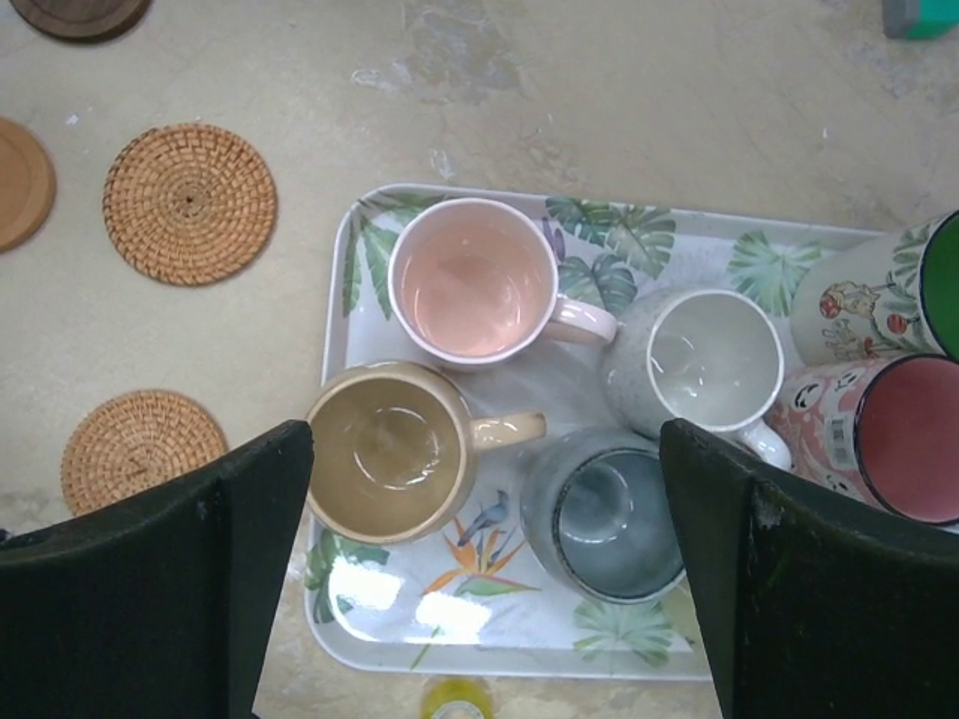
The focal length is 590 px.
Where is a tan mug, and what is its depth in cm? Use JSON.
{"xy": [397, 438], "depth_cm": 37.0}
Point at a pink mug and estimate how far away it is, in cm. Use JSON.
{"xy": [877, 448], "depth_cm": 36.3}
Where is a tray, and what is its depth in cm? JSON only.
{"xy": [427, 605], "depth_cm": 37.6}
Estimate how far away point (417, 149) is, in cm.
40.1
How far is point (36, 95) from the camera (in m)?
0.378
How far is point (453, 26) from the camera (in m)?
0.409
